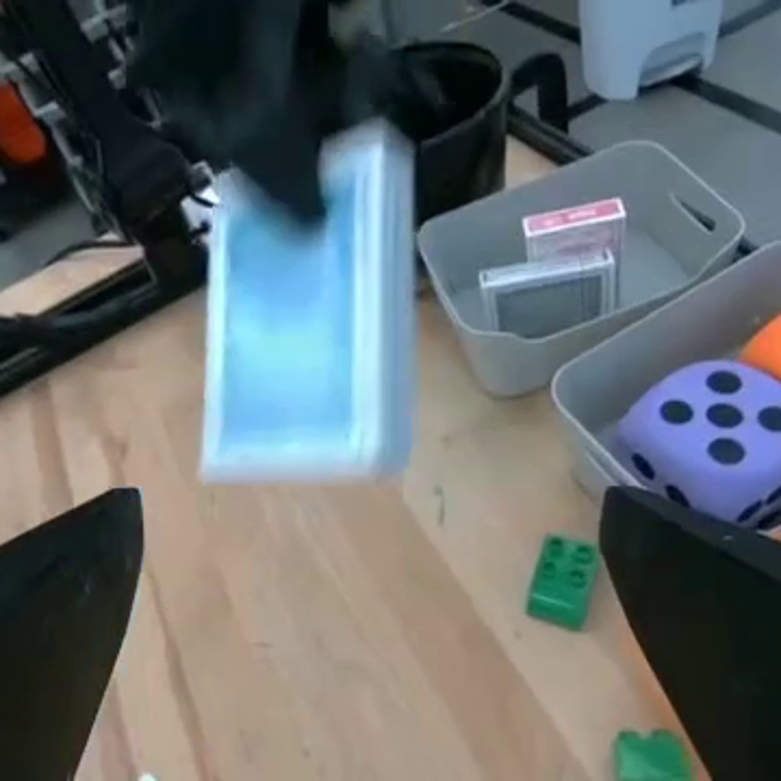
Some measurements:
How far to the left or right of where the gripper is pointing is the grey bin at (x=584, y=259) in centimetres? Tell me briefly. Answer: That's 18.4 centimeters to the right.
How far in front of the end effector tip, along its axis, is the grey bin at (x=584, y=259) in centimetres? Tell me briefly. Answer: About 39.2 centimeters, forward only.
